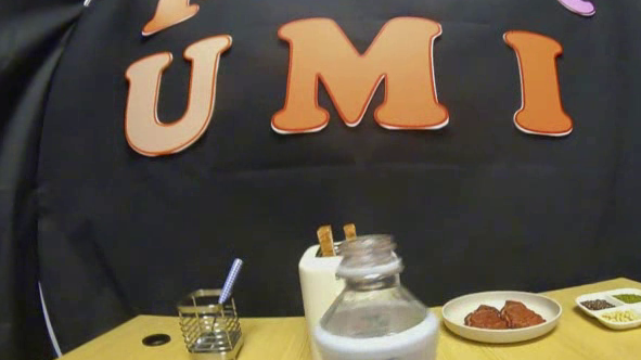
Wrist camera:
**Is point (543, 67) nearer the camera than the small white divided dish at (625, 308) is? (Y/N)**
N

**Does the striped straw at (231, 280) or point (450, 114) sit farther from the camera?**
point (450, 114)

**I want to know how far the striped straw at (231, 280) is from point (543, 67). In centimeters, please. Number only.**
78.9

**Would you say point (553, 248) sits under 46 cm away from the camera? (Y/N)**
N

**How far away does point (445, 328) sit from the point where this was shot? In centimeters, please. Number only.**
46.6

